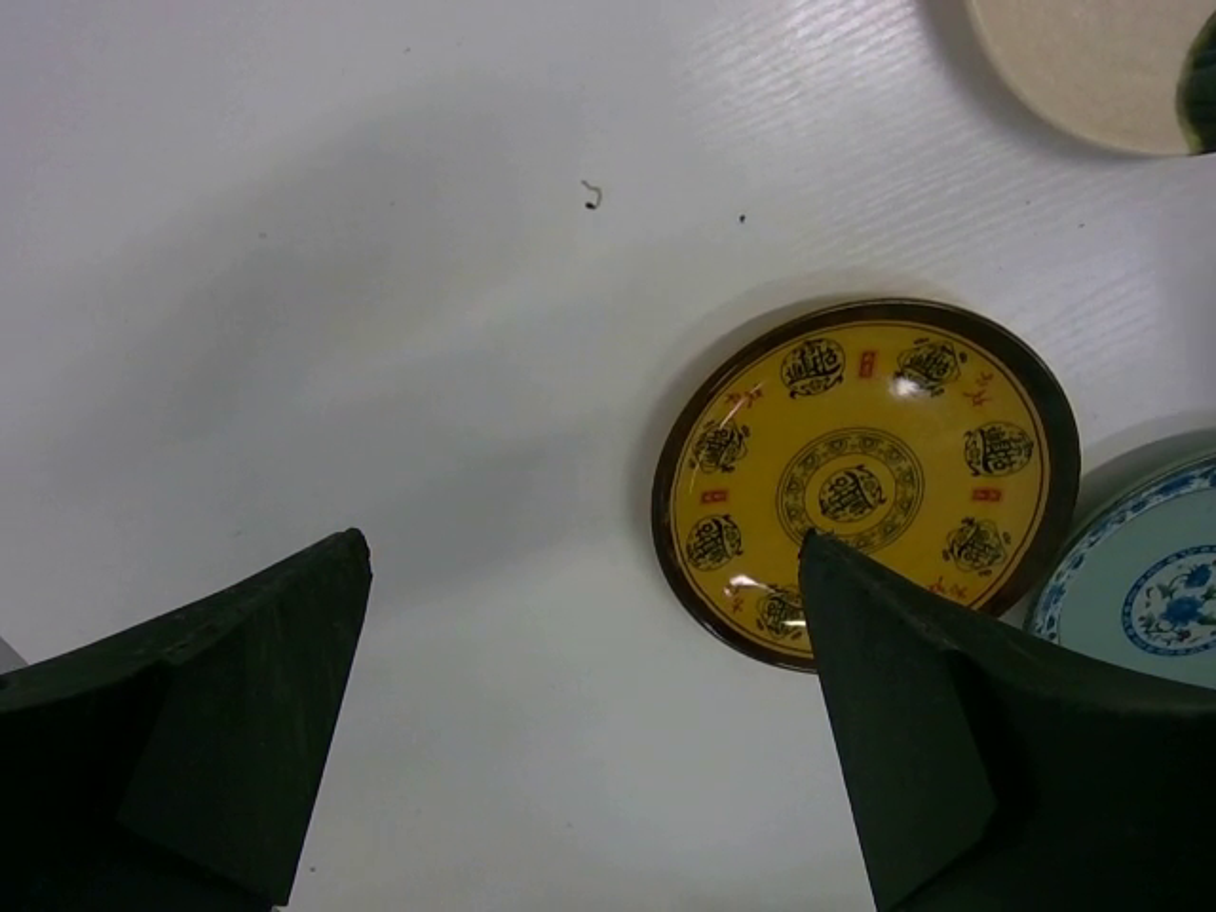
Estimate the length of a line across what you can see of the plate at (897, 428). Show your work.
Physical span ~ 15.0 cm
Opposite edges: (653, 539), (1070, 413)
Span in pixels = sqrt((1070 - 653)**2 + (539 - 413)**2) = 436 px
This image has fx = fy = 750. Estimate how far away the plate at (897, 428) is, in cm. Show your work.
Distance = focal length * physical span / span in pixels = 750 * 15.0 / 436 = 25.8 cm
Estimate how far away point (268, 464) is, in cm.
28.2
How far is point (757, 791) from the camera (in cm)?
34.8
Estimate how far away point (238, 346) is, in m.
0.262
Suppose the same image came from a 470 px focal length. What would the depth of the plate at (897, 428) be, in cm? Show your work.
Distance = focal length * physical span / span in pixels = 470 * 15.0 / 436 = 16.2 cm
